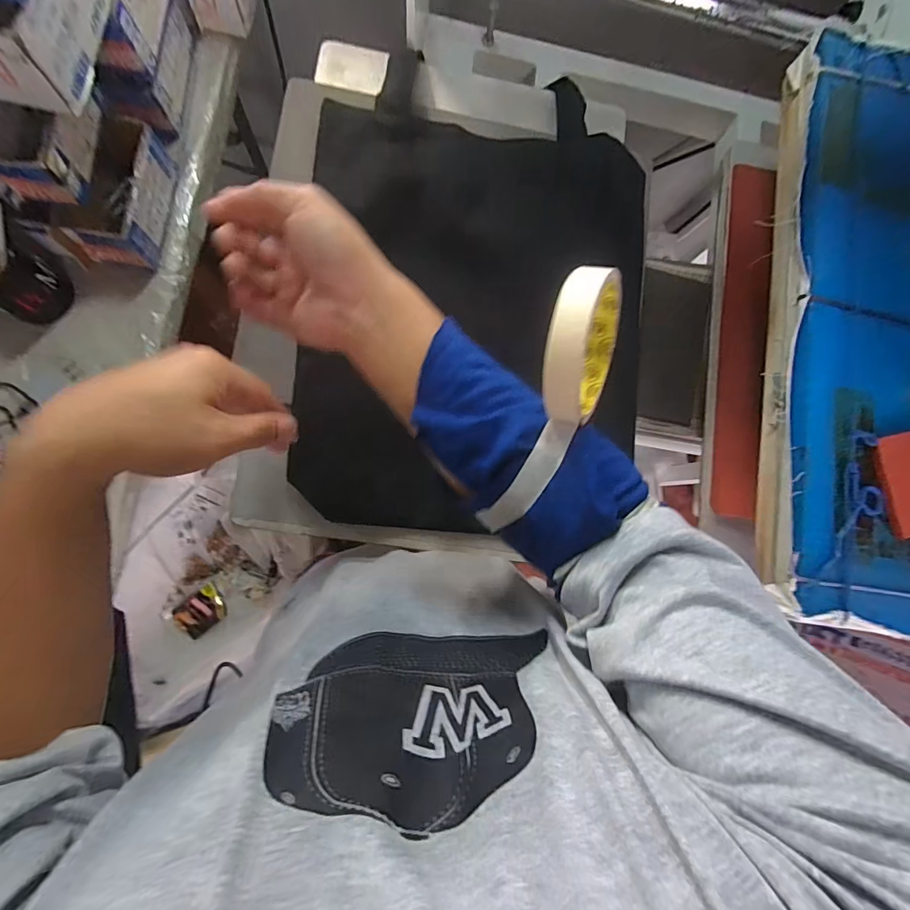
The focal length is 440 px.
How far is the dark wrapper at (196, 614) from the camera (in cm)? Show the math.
Endpoints: (179, 628), (222, 594)
Physical size ≈ 11.2 cm
Apparent size = √((222 - 179)² + (628 - 594)²) = 55 px
Depth = focal length × physical size / apparent size = 440 × 11.2 / 55 = 89.6 cm
